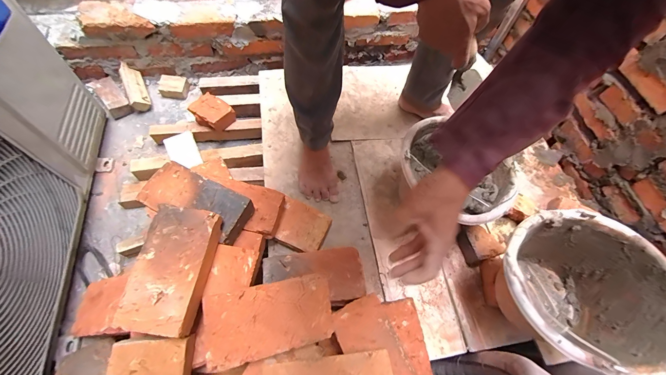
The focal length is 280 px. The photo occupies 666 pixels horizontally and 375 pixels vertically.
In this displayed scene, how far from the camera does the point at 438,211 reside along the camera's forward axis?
1.044ft

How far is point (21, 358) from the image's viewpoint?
0.468m

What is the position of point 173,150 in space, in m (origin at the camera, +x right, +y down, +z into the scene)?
(-0.438, -0.101, 0.776)

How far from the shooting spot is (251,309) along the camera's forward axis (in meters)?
0.423

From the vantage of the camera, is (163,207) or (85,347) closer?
(163,207)

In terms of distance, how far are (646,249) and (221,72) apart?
1.126 m

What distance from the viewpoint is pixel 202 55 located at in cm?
88.6

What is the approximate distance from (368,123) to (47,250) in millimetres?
789

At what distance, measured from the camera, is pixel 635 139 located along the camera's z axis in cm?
67.3

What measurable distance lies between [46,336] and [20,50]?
640 millimetres

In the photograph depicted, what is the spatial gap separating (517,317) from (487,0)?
21.41 inches

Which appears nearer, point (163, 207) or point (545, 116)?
point (545, 116)

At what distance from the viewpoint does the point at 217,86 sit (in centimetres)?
87.2

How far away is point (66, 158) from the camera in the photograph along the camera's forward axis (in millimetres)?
637

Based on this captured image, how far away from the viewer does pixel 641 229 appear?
2.260 ft

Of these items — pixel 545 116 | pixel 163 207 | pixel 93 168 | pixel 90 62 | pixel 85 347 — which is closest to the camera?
pixel 545 116

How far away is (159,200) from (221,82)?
1.672 feet

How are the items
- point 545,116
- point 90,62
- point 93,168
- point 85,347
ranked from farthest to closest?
point 90,62
point 93,168
point 85,347
point 545,116

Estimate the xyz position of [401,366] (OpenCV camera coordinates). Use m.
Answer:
(0.114, 0.300, 0.474)

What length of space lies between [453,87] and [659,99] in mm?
513

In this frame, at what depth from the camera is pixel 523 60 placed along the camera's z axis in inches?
11.56

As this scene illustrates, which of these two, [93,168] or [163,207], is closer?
[163,207]

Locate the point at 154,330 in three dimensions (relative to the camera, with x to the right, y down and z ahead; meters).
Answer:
(-0.249, 0.200, 0.395)
